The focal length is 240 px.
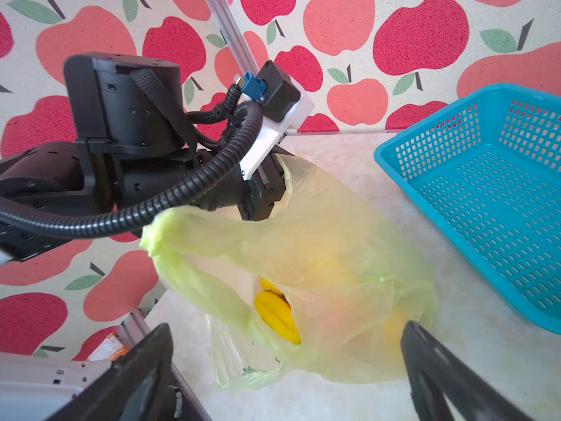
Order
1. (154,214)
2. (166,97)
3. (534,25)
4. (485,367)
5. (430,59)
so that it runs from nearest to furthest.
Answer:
(154,214)
(166,97)
(485,367)
(534,25)
(430,59)

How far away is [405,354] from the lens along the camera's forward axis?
0.09 meters

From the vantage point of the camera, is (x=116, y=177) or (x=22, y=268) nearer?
(x=116, y=177)

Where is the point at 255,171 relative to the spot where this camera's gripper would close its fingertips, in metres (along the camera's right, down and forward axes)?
(-0.025, -0.084, 0.136)

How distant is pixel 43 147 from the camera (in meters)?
0.18

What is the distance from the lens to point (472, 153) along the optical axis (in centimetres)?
46.9

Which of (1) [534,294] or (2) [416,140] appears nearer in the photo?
(1) [534,294]

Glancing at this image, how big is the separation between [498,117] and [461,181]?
12.8 centimetres

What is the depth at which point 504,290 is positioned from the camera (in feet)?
0.80

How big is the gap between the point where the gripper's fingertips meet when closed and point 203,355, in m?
0.47

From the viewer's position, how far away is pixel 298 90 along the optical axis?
18.7 cm

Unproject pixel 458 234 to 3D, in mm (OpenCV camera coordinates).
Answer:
(227, 29, 295)

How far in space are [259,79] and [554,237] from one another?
458 millimetres

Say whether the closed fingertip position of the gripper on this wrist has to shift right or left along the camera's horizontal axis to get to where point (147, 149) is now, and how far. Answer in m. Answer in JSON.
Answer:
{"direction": "left", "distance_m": 0.101}

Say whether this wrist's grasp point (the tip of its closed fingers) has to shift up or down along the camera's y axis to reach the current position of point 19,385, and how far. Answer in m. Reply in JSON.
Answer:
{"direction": "down", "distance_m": 0.116}

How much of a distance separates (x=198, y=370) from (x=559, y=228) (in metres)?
0.64

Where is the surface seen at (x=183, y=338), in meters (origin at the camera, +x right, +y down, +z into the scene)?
(-0.212, 0.262, 0.535)

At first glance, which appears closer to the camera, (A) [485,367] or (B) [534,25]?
(A) [485,367]

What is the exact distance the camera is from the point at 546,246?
0.33 m

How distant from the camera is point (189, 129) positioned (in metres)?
0.19

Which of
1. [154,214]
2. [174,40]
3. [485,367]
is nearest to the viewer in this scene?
[154,214]

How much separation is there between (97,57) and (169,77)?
4.2 centimetres

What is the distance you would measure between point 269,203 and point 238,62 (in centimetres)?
71.2

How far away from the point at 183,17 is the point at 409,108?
2.124ft

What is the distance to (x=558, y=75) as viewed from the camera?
1.326 feet

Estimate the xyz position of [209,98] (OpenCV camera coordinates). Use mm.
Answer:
(-220, -327, 721)

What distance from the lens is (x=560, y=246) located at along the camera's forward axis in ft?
1.05
